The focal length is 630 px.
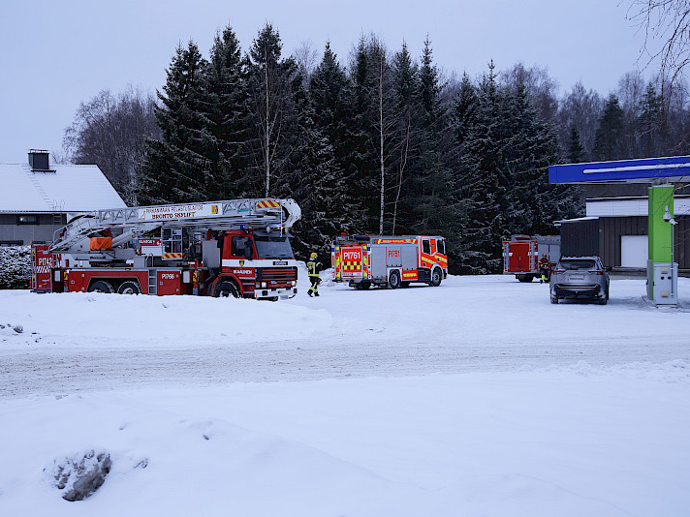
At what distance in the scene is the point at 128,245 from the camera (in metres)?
22.6

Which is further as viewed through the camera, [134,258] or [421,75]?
[421,75]

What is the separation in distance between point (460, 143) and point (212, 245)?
115 ft

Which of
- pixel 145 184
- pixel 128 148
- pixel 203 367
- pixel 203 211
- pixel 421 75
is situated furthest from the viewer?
pixel 128 148

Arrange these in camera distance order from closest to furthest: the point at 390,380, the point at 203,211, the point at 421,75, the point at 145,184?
the point at 390,380
the point at 203,211
the point at 145,184
the point at 421,75

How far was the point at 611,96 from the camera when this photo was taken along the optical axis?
2754 inches

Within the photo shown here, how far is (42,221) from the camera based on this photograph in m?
40.1

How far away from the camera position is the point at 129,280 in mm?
21153

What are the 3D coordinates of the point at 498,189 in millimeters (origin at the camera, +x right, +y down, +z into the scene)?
(12475, -5628, 51461)

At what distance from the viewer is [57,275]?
74.3 feet

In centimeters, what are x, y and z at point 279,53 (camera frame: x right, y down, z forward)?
(-421, -1318, 4062)

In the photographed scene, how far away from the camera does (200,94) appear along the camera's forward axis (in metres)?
38.5

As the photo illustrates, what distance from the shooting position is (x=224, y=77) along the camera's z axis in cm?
3862

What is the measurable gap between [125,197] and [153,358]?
46.1 m

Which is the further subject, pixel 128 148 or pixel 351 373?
pixel 128 148

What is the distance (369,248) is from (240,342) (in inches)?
752

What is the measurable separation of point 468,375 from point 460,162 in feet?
139

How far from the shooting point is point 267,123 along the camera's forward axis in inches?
1472

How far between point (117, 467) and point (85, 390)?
11.9 ft

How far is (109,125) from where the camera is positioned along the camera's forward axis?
2587 inches

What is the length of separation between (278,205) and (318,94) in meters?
25.2

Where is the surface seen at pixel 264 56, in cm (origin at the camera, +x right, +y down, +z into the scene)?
(-515, -1285, 4014)

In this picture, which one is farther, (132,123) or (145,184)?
(132,123)
